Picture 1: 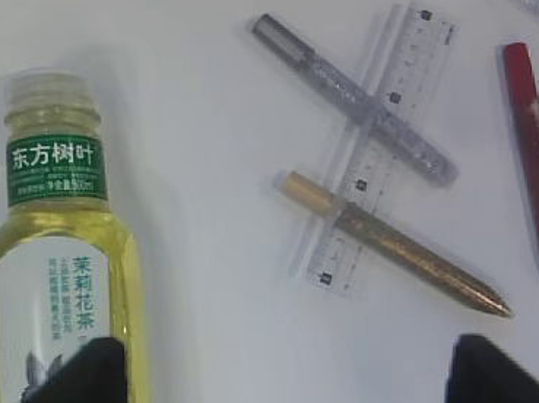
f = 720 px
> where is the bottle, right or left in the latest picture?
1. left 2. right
1.
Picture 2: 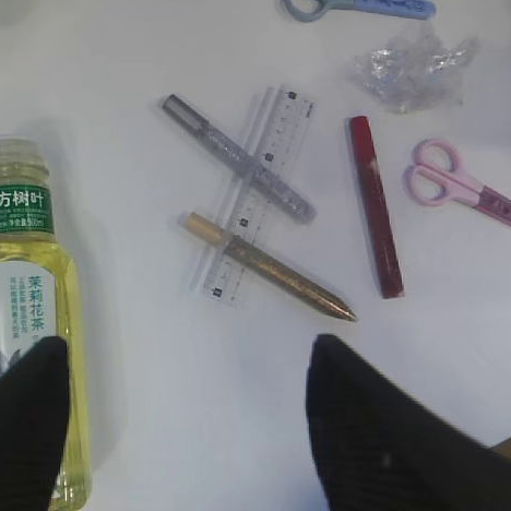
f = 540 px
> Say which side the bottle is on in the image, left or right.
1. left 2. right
1.
